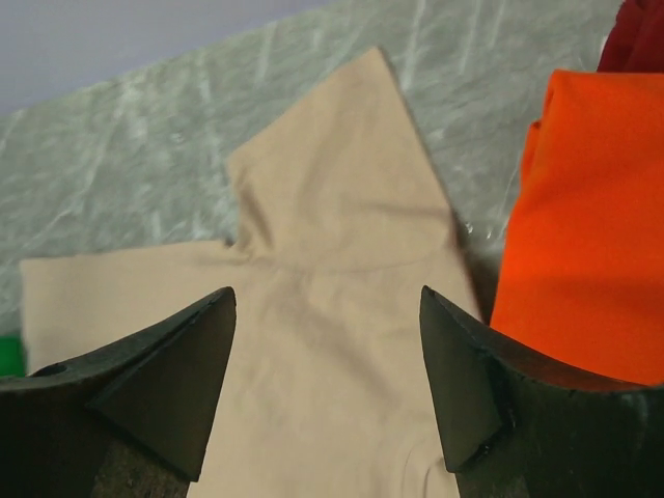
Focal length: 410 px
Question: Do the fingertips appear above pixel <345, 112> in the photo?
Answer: no

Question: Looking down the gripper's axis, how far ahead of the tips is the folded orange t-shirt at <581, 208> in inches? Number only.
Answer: 2.6

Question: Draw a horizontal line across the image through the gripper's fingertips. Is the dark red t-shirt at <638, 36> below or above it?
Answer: above

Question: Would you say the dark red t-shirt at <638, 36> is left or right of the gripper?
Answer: right

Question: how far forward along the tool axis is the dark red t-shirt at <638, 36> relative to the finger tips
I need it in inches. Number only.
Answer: 5.4

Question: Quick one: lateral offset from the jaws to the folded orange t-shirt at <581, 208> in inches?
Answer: right: 4.9

